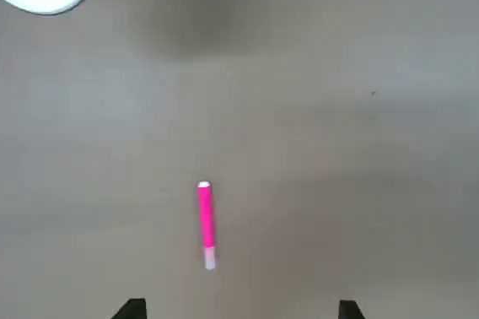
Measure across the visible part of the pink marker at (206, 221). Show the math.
Real span ≈ 13.6 cm
Endpoints: (204, 180), (210, 269)
Apparent span = √((210 - 204)² + (269 - 180)²) = 89 px
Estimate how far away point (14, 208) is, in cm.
45.9
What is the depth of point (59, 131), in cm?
43.4
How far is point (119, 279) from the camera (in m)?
0.499
